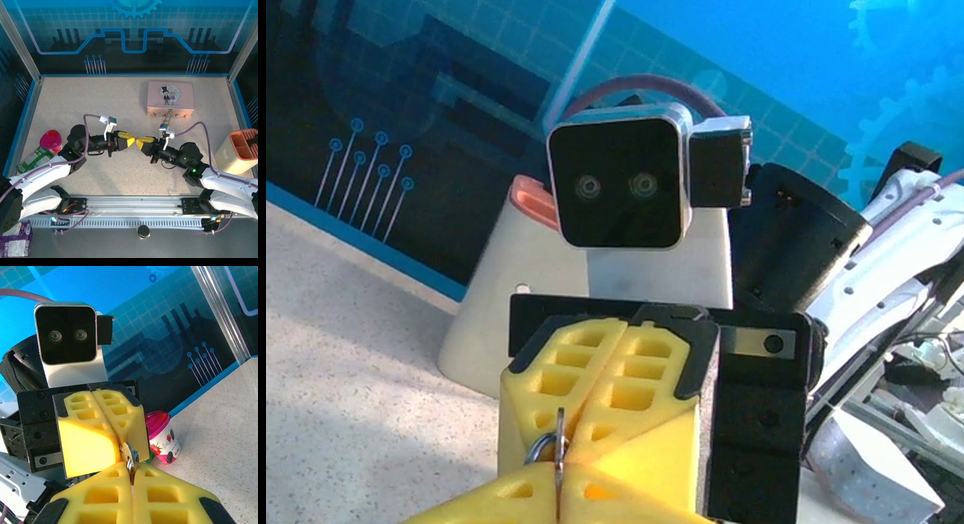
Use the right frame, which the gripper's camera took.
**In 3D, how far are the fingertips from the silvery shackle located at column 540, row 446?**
1.5 cm.

